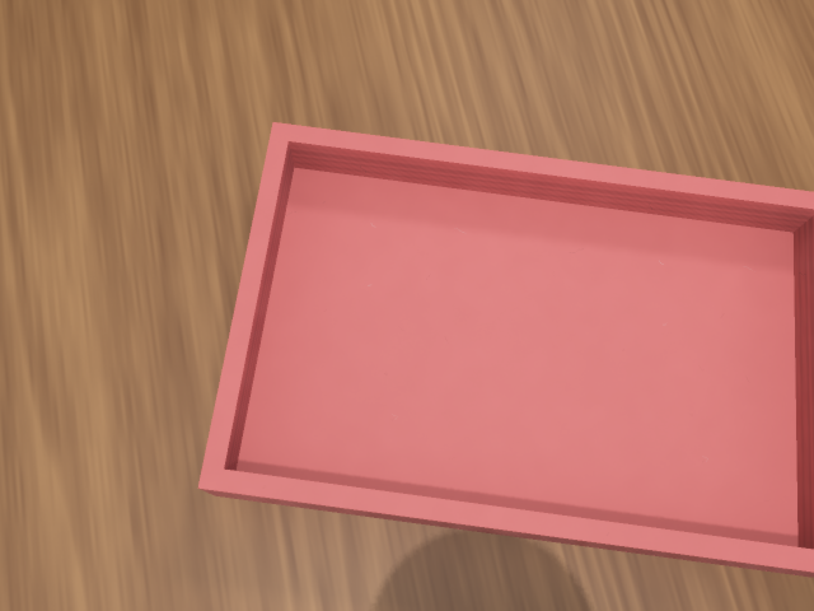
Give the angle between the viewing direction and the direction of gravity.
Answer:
around 18 deg
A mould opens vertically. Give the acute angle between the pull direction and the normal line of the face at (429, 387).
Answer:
around 0 deg
